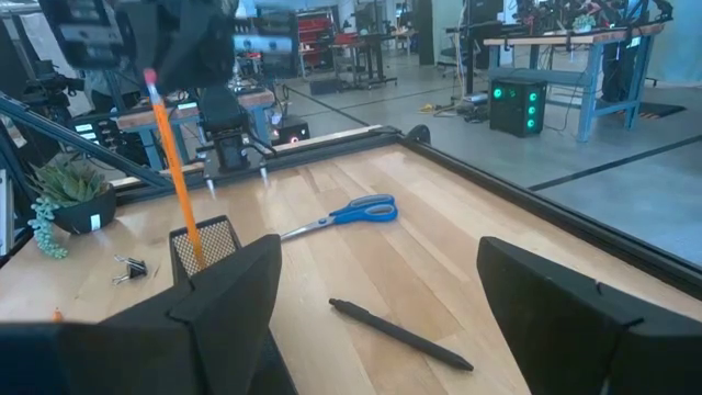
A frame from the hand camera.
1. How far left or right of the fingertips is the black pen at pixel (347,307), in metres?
Left 0.016 metres.
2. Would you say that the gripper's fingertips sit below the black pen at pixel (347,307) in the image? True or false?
False.
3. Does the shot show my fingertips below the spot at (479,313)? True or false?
False.
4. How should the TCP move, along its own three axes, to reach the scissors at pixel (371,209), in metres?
Right 0.017 metres, down 0.144 metres and forward 0.384 metres.
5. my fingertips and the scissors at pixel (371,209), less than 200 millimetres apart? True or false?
False.
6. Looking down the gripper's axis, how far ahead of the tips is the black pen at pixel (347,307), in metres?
Roughly 0.192 metres.
